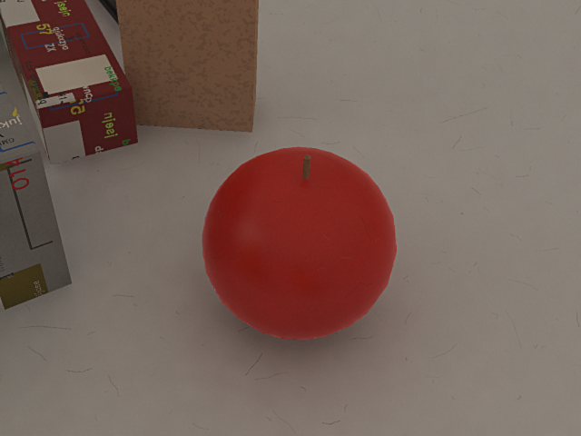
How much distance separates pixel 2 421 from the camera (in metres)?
0.28

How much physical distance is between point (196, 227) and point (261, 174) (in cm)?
8.4

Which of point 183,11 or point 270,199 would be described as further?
point 183,11

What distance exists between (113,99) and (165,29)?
0.140 feet

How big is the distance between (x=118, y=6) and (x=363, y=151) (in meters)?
0.14

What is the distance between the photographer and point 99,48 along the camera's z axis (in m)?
0.39

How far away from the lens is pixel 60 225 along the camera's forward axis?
1.161 feet

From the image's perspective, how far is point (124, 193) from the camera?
0.37 meters

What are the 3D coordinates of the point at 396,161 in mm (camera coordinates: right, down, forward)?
(56, -30, 399)

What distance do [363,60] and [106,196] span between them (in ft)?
0.60

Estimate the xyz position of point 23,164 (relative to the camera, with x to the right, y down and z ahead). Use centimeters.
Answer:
(-9.7, -1.9, 27.5)

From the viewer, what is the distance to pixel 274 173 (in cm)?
28.3

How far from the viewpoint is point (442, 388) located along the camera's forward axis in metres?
0.30

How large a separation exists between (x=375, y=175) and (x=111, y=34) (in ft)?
0.64

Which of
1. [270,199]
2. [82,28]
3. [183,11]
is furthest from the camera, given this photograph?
[82,28]

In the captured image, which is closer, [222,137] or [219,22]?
[219,22]

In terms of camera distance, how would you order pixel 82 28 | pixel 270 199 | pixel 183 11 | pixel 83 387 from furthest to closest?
pixel 82 28
pixel 183 11
pixel 83 387
pixel 270 199

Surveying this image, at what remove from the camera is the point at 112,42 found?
1.507 ft

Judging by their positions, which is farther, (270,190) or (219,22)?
(219,22)

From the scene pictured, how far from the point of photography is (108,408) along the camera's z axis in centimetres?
29.1

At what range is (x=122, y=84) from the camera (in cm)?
37.1

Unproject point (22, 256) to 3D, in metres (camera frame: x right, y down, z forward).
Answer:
(-0.108, 0.016, 0.304)
